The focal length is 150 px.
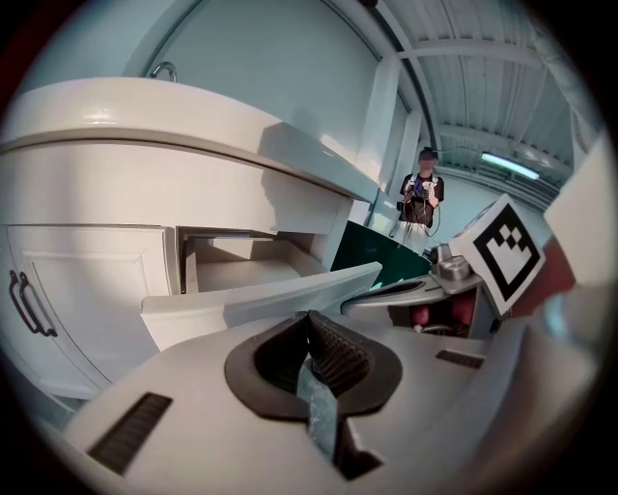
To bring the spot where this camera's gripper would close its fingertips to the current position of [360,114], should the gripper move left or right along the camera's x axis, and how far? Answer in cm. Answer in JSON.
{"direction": "right", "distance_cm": 46.2}

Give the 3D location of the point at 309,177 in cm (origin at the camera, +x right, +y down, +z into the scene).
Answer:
(0.3, -9.6, 19.7)

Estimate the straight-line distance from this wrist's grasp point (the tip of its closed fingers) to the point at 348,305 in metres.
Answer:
0.057

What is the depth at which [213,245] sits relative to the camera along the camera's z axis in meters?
0.275

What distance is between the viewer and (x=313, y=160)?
0.170 metres

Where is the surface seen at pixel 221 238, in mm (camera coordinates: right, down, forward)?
(-181, -13, 283)

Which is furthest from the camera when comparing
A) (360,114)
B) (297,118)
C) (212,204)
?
(360,114)

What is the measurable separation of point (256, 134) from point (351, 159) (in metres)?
1.270

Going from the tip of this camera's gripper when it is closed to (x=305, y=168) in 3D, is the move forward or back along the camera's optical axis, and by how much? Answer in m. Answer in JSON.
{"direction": "forward", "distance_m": 0.059}

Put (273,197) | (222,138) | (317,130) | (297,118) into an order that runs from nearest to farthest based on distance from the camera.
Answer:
(222,138) → (273,197) → (297,118) → (317,130)

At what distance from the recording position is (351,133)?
101.5 centimetres

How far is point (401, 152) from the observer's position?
1.644m

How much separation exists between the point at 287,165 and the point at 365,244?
372mm

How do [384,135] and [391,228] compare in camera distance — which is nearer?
[384,135]

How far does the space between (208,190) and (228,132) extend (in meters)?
0.071

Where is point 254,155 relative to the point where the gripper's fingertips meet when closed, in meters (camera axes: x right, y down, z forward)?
(-0.062, -0.145, 0.022)

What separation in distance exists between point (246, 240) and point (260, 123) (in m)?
0.249

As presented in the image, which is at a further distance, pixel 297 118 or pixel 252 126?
pixel 297 118

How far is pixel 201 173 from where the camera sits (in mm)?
131

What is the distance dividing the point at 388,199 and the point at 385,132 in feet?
3.217

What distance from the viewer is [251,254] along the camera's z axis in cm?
33.7

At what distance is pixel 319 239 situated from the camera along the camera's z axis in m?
0.346

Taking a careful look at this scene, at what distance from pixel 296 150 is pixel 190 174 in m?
0.122

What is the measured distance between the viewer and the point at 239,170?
156 millimetres

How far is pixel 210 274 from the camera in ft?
0.814

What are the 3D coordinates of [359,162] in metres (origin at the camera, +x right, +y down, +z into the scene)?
(0.468, -0.729, 1.160)

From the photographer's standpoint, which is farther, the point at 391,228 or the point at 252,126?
the point at 391,228
